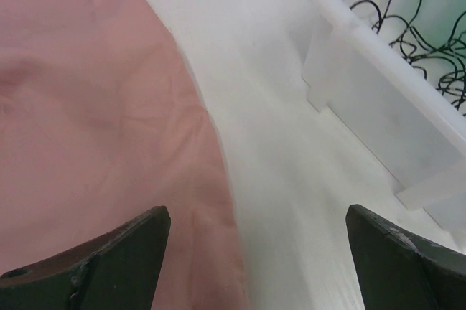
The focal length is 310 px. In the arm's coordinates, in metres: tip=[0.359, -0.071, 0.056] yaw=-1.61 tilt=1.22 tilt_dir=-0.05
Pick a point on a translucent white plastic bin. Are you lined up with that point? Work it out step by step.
Translucent white plastic bin: at (461, 182)
Going straight down, the gripper lands at: (257, 228)
Gap right in the image ≈ 0.100 m
Gap up in the image ≈ 0.012 m
Image right, in the arm's axes = (cos(yaw), sin(yaw)) = (cos(-1.61), sin(-1.61)) = (-0.039, -0.999)
Image up, in the arm's axes = (-sin(yaw), cos(yaw)) = (0.999, -0.039)
Move = gap right × image right + gap up × image up = 0.100 × (-0.039, -0.999) + 0.012 × (0.999, -0.039) = (0.008, -0.100) m
New position = tip + move = (0.359, -0.071) + (0.008, -0.100) = (0.367, -0.171) m
Distance to move = √(0.008² + (-0.100)²) = 0.100 m
Lined up (within 0.02 m)? 0.100 ≥ 0.02, so no
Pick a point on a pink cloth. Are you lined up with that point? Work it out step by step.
Pink cloth: at (86, 143)
Going straight down, the gripper lands at: (257, 228)
Gap right in the image ≈ -0.103 m
Gap up in the image ≈ 0.048 m
Image right, in the arm's axes = (cos(yaw), sin(yaw)) = (cos(-1.61), sin(-1.61)) = (-0.039, -0.999)
Image up, in the arm's axes = (-sin(yaw), cos(yaw)) = (0.999, -0.039)
Move = gap right × image right + gap up × image up = -0.103 × (-0.039, -0.999) + 0.048 × (0.999, -0.039) = (0.052, 0.101) m
New position = tip + move = (0.359, -0.071) + (0.052, 0.101) = (0.411, 0.030) m
Distance to move = √(0.052² + 0.101²) = 0.114 m
Lined up (within 0.02 m)? 0.114 ≥ 0.02, so no
